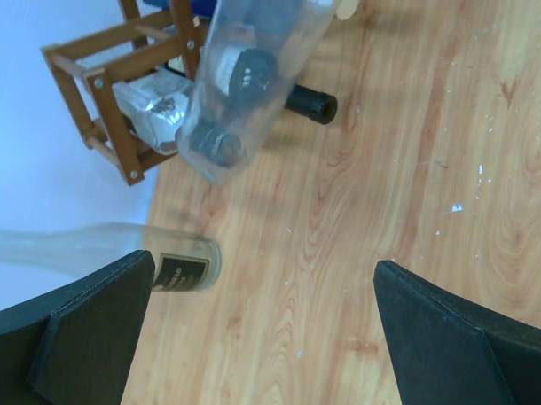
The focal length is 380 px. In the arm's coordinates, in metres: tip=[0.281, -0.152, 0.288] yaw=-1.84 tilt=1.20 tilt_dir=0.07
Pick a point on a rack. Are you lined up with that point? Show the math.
Rack: at (113, 106)
Where the gripper would land, going straight down: (457, 285)
Offset right in the picture ≈ -0.234 m
Offset up in the picture ≈ 0.161 m
Picture right, in the arm's axes = (cos(yaw), sin(yaw)) = (cos(-1.84), sin(-1.84)) = (-0.266, -0.964)
Picture up, in the arm's axes = (-sin(yaw), cos(yaw)) = (0.964, -0.266)
Move = offset right × picture right + offset up × picture up = -0.234 × (-0.266, -0.964) + 0.161 × (0.964, -0.266) = (0.217, 0.183) m
Goal = tip + move = (0.281, -0.152) + (0.217, 0.183) = (0.498, 0.031) m
Distance to move = √(0.217² + 0.183²) = 0.284 m
Lined up (within 0.02 m)? 0.284 ≥ 0.02, so no
